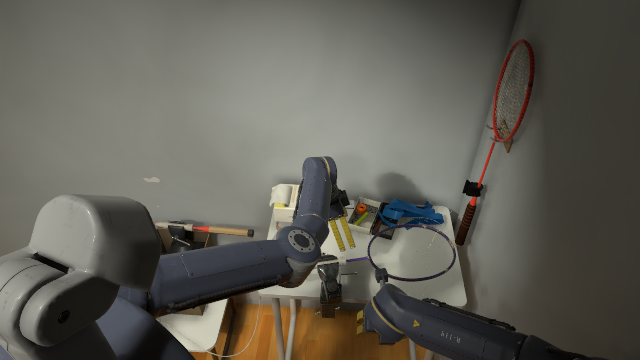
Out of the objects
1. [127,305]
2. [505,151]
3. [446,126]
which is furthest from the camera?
[446,126]

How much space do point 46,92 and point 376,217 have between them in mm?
1119

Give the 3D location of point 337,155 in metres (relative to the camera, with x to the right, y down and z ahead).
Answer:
(0.057, -0.080, 1.486)

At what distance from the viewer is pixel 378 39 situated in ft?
3.986

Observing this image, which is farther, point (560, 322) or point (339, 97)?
point (339, 97)

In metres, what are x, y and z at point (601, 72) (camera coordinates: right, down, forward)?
(0.464, -0.177, 0.750)

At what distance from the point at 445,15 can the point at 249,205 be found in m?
0.927

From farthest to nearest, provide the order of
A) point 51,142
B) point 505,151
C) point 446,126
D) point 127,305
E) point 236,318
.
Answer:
point 236,318, point 51,142, point 446,126, point 505,151, point 127,305

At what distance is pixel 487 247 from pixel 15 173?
1.634 m

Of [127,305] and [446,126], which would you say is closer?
[127,305]

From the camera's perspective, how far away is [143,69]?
132.7 centimetres

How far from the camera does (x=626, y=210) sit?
26.21 inches

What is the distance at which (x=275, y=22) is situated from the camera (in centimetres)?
120.4

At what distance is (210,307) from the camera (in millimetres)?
1744

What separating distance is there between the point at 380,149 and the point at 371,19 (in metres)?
0.426

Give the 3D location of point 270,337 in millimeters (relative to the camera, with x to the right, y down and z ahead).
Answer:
(-215, 684, 1976)

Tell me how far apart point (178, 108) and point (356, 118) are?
0.551 meters

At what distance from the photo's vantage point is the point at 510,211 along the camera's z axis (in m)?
1.125

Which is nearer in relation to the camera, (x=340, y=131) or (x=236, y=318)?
(x=340, y=131)

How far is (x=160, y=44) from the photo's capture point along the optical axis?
127.0 cm

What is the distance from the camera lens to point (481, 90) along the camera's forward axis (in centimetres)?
129.3

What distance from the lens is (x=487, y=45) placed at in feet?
3.950

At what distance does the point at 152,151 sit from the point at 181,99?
0.253m
